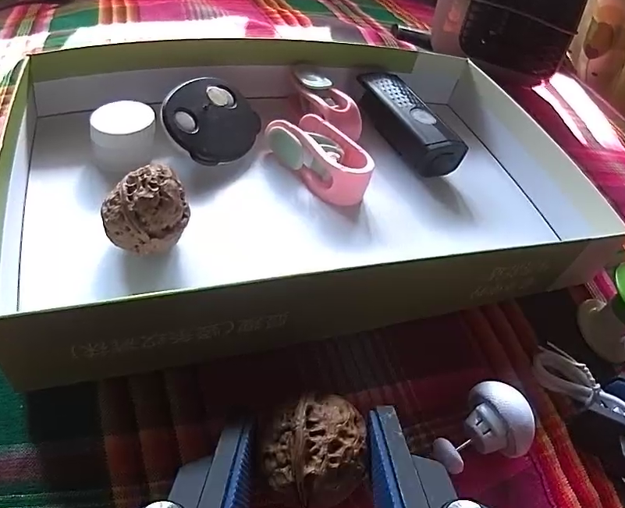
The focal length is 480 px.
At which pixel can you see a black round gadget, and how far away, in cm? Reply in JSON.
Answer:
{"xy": [207, 120], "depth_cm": 19.2}

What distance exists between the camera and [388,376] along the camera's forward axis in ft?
0.491

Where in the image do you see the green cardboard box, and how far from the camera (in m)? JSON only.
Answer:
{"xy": [296, 315], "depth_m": 0.133}

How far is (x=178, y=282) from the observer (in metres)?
0.154

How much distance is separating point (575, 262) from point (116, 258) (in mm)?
177

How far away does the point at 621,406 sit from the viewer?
140mm

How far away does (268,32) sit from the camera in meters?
0.317

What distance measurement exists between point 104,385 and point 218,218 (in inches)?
3.00

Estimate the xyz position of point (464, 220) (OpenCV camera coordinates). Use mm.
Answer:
(69, -16, 212)

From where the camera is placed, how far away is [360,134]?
238 millimetres

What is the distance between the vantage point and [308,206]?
193mm

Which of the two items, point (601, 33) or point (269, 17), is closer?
point (269, 17)

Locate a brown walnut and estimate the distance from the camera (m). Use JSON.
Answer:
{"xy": [311, 463], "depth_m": 0.101}

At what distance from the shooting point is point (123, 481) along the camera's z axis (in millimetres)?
109

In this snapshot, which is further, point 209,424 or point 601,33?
point 601,33

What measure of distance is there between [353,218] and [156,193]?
0.084m

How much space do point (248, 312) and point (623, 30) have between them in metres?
0.562

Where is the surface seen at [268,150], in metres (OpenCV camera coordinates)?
(-0.020, -0.046, 0.212)

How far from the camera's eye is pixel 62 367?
11.2 centimetres

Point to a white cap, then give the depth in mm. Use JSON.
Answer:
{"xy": [122, 132], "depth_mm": 172}

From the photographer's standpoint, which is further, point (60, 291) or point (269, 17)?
point (269, 17)
